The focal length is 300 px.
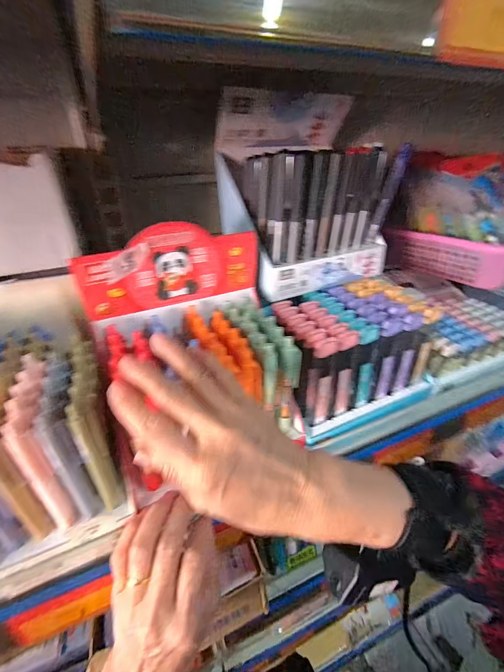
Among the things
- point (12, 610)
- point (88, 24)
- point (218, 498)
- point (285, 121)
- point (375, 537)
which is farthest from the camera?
point (285, 121)

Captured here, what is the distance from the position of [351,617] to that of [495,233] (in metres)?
1.112

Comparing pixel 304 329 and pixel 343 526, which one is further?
pixel 304 329

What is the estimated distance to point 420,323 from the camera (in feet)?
0.977

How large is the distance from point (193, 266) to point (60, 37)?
213 mm

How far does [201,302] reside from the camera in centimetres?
31.0

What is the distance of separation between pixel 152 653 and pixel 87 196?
39.3 centimetres

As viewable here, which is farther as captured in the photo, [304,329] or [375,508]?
[304,329]

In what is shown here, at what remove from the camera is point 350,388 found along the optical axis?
30.5 centimetres

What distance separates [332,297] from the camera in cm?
33.5

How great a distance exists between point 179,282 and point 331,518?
0.220m

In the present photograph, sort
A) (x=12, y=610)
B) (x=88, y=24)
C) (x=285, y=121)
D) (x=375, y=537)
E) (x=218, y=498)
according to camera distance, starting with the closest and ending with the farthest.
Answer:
(x=218, y=498)
(x=375, y=537)
(x=12, y=610)
(x=88, y=24)
(x=285, y=121)

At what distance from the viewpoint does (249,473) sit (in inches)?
6.66

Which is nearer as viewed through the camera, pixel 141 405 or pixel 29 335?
pixel 141 405

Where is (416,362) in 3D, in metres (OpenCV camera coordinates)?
(0.186, 0.030, 0.337)

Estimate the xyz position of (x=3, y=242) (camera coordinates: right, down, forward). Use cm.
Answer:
(-21.1, -7.9, 25.3)

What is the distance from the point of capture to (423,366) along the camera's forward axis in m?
0.348

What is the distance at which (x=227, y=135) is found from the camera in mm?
334

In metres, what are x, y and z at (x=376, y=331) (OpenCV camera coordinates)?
(0.118, -0.005, 0.282)

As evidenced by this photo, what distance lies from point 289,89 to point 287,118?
2.7cm

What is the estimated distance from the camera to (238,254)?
29.1 centimetres

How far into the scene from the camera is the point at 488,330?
37.3cm

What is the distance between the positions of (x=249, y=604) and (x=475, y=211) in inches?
25.18
